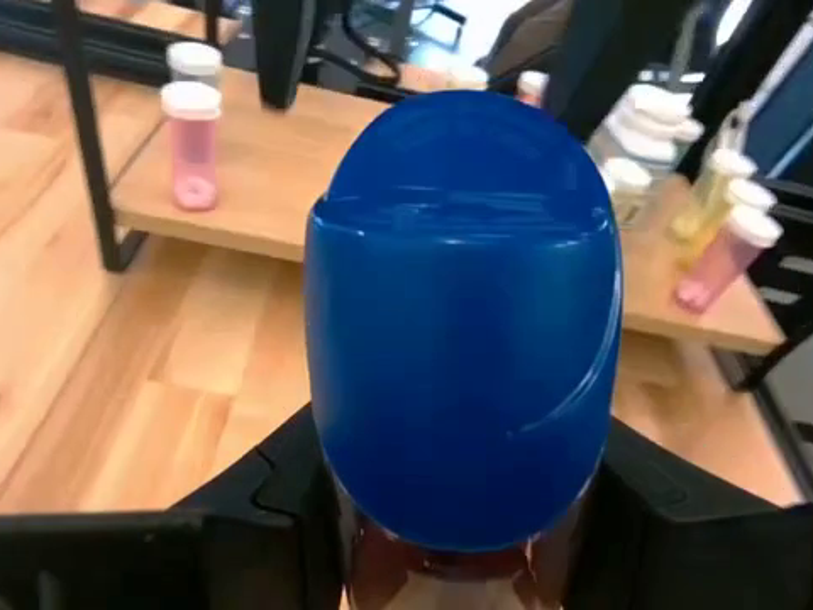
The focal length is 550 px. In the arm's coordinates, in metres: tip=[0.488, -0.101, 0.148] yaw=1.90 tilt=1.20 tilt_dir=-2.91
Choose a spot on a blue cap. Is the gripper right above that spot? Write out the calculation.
Blue cap: pixel (463, 290)
Spot straight below the gripper: (434, 406)
Error right in the picture ≈ -0.013 m, after correcting for the viewing angle (in raw pixels, the point is right of the landing spot)
Error up in the picture ≈ -0.025 m, after correcting for the viewing angle (in raw pixels, the point is above the landing spot)
Picture right, in the arm's axes = (cos(yaw), sin(yaw)) = (cos(1.90), sin(1.90)) = (-0.323, 0.946)
Picture up, in the arm's axes = (-sin(yaw), cos(yaw)) = (-0.946, -0.323)
Move = error right × picture right + error up × picture up = -0.013 × (-0.323, 0.946) + (-0.025) × (-0.946, -0.323) = (0.028, -0.004) m
Target = tip + move = (0.488, -0.101) + (0.028, -0.004) = (0.516, -0.105) m
Length of the move = √(0.028² + (-0.004)²) = 0.028 m
Lined up (within 0.02 m)? 0.028 ≥ 0.02, so no
